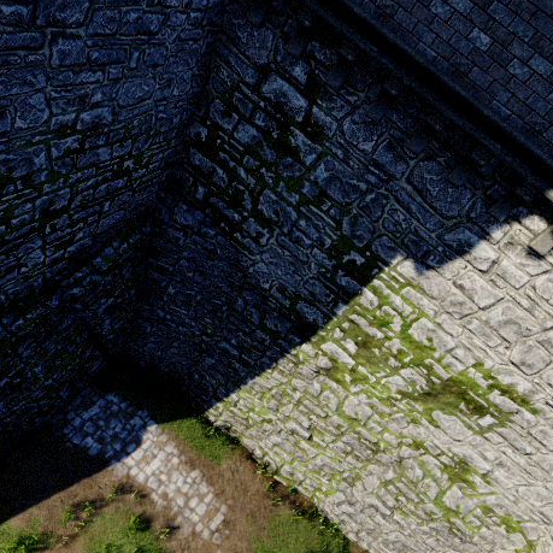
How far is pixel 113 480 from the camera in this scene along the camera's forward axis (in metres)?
12.1

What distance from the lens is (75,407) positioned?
12837 millimetres

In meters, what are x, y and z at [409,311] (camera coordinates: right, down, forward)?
(3.28, 0.87, 9.47)

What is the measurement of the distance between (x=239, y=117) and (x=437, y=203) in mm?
4842

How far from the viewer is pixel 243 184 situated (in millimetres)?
9929

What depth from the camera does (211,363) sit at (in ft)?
43.8

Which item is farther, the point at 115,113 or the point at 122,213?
the point at 122,213

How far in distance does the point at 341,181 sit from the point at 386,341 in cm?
447

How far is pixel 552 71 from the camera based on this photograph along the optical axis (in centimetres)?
568

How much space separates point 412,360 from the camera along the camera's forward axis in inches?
401

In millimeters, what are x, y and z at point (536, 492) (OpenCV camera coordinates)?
(7196, 5963, 10422)

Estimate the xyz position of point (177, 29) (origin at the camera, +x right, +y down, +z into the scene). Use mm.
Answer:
(-1804, -4519, 7200)

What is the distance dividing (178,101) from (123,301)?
6.28 metres

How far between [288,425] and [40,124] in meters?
11.1

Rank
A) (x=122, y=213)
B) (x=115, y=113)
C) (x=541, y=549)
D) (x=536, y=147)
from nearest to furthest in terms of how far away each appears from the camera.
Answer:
(x=536, y=147) < (x=115, y=113) < (x=122, y=213) < (x=541, y=549)

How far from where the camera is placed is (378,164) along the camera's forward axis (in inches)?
317

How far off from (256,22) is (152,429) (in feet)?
41.1

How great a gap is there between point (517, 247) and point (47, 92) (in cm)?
861

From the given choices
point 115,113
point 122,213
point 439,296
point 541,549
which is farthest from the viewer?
point 541,549

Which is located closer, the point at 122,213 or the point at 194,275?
the point at 122,213

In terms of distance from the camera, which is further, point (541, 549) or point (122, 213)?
point (541, 549)

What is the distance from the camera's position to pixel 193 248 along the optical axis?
37.7 ft

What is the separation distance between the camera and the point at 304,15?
7.01 meters
